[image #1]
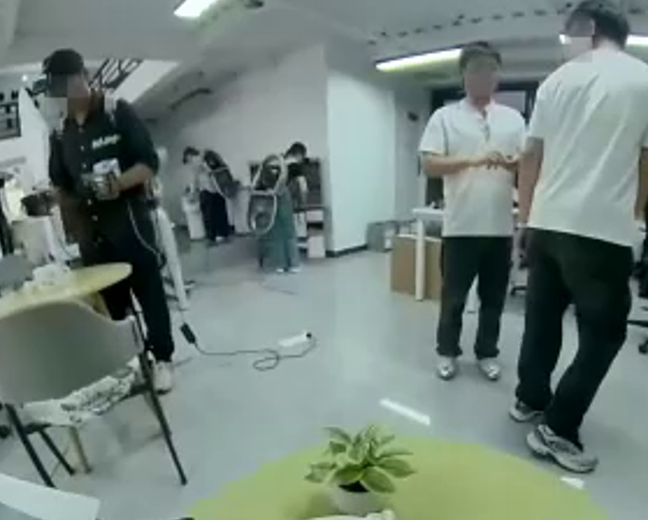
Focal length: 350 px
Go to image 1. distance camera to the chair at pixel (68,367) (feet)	2.7
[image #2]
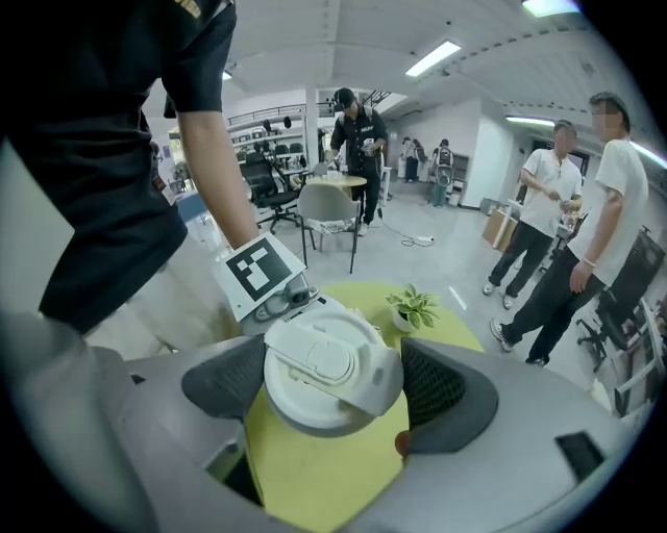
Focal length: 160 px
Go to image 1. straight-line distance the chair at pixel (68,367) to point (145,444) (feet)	2.4
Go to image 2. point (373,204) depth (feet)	5.9
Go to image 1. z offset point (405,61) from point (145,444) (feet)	9.1
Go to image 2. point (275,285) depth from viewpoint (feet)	0.5
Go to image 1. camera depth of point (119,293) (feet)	5.3
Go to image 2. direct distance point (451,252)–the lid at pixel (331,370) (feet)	7.2
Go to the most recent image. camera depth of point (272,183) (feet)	7.1
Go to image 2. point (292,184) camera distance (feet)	7.6
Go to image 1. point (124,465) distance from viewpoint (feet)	4.0
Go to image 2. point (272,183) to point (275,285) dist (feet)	8.3
